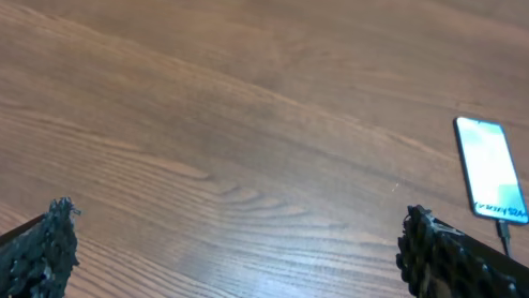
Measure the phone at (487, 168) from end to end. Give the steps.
Physical size ≈ 15.5 cm
Opposite edges: (474, 119), (502, 219)
Apparent size = √((502 - 474)² + (219 - 119)²) = 104 px
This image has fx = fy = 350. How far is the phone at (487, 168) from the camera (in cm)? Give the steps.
Distance from the camera = focal length · physical size / apparent size = 350 · 15.5 / 104 = 52.2 cm
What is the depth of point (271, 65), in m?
0.565
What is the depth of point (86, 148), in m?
0.448
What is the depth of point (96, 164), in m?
0.438
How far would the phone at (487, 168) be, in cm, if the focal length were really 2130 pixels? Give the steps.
Distance from the camera = focal length · physical size / apparent size = 2130 · 15.5 / 104 = 317.5 cm
